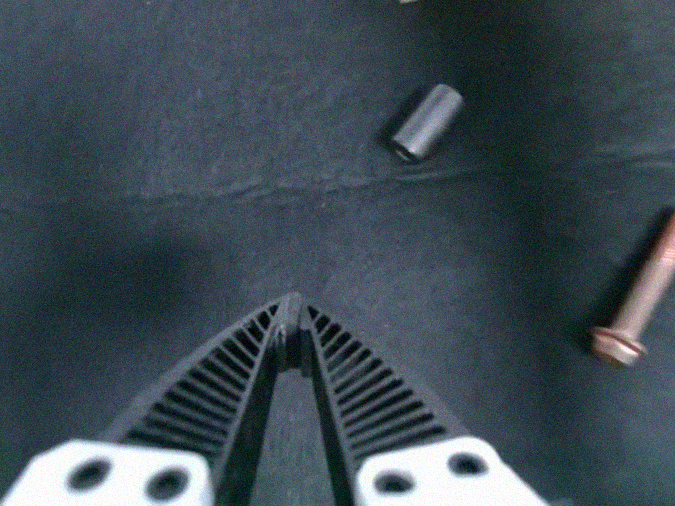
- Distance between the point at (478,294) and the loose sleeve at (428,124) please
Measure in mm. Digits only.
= 78
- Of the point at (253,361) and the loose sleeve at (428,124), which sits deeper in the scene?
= loose sleeve at (428,124)
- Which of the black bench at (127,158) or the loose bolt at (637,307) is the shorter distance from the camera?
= loose bolt
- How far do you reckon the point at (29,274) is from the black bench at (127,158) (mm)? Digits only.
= 70
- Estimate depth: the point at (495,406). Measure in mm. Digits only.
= 199
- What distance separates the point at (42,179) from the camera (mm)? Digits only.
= 231
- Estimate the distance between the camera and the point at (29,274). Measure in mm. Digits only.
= 223
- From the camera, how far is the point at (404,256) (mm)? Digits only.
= 212
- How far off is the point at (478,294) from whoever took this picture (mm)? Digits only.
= 207
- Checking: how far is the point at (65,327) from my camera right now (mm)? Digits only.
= 218
